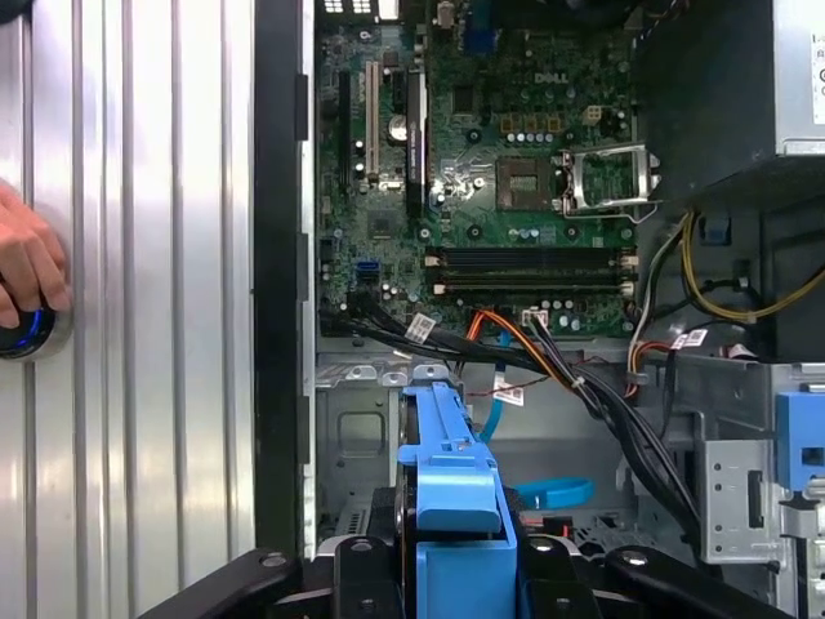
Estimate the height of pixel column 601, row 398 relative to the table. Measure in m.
0.073 metres
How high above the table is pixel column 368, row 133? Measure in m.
0.031 metres
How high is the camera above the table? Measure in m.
0.414 metres
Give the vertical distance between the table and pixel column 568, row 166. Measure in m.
0.019 metres
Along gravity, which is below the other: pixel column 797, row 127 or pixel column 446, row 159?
pixel column 446, row 159
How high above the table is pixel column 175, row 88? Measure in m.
0.000 metres
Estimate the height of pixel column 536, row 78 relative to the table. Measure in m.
0.015 metres
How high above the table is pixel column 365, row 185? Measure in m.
0.019 metres
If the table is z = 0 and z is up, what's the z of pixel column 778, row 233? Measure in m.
0.017 metres
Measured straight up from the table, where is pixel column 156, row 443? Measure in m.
0.000 metres
